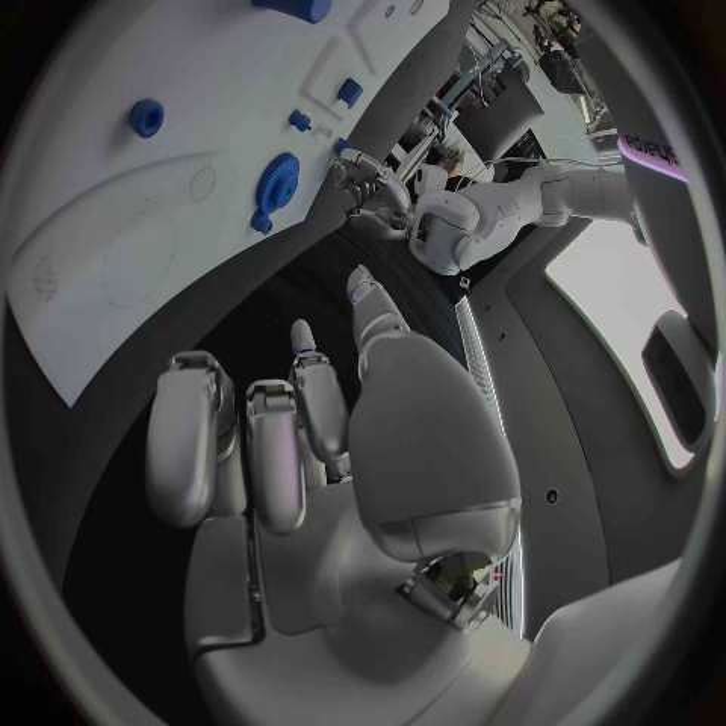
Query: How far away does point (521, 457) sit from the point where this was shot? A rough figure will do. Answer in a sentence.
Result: The range from the camera to point (521, 457) is 1.3 m.
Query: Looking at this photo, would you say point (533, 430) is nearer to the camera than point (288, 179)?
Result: no
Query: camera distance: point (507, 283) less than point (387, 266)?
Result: no
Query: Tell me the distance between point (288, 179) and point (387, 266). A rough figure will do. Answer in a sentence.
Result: Point (288, 179) and point (387, 266) are 1.8 m apart.
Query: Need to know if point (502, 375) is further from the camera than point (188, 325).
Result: yes
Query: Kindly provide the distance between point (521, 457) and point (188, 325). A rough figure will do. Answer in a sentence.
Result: From point (521, 457) to point (188, 325) it is 2.0 m.
